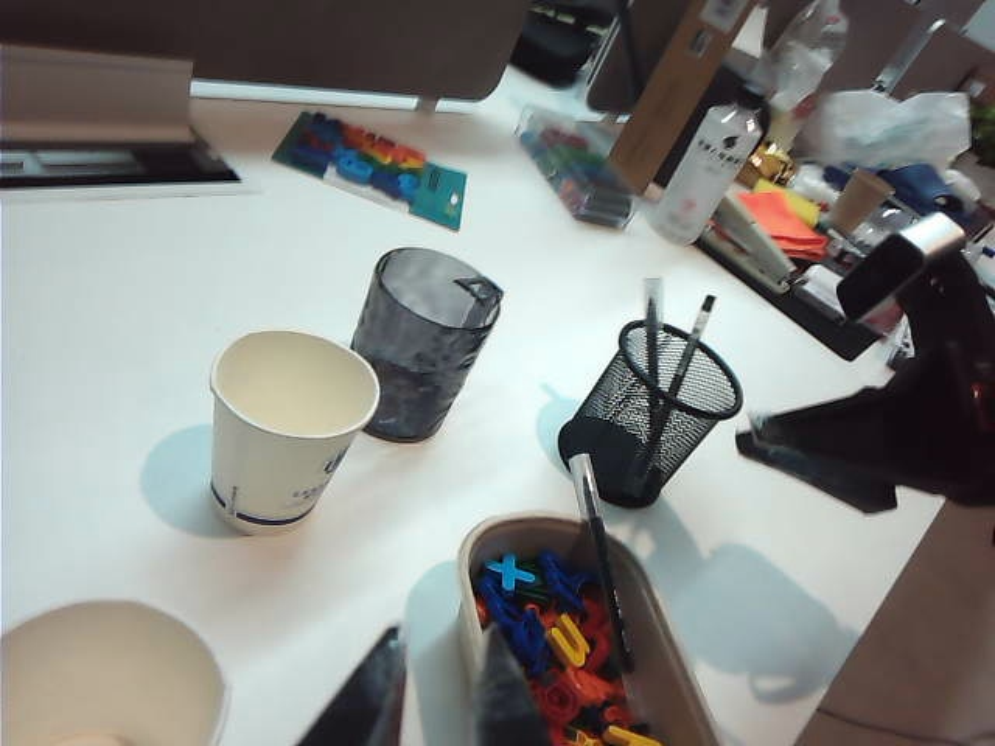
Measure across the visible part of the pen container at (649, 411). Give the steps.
True span ≈ 7.6 cm
Opposite edges: (602, 375), (690, 453)
Span in pixels = √((690 − 602)² + (453 − 375)²) = 118 px
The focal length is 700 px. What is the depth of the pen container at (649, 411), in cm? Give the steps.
Distance = focal length × true span / span in pixels = 700 × 7.6 / 118 = 45.1 cm
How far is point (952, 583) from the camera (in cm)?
203.6
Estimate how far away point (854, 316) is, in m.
0.379
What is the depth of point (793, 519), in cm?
55.3
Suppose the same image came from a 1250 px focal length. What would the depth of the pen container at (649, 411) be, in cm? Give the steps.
Distance = focal length × true span / span in pixels = 1250 × 7.6 / 118 = 80.5 cm
